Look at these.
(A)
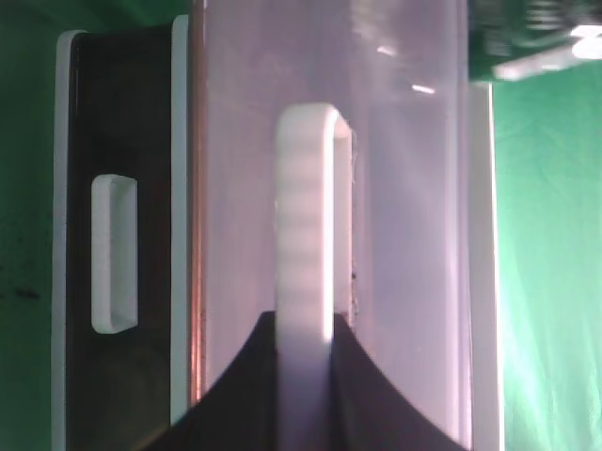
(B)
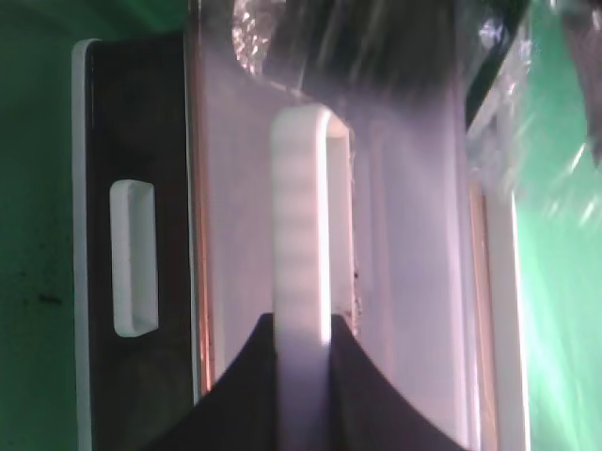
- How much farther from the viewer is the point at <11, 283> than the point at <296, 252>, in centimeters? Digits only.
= 17.5
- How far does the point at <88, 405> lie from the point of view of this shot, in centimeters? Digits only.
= 30.7
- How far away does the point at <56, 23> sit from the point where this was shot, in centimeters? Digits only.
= 32.4
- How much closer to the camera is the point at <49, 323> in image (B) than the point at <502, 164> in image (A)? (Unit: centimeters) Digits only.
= 17.8
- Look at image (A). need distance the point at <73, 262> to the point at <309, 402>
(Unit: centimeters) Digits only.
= 26.5
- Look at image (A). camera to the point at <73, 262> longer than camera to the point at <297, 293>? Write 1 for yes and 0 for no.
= 1
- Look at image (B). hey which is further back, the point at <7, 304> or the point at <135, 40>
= point at <135, 40>
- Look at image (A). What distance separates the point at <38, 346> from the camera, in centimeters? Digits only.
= 29.6
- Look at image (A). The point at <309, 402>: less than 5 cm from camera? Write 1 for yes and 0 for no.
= 0
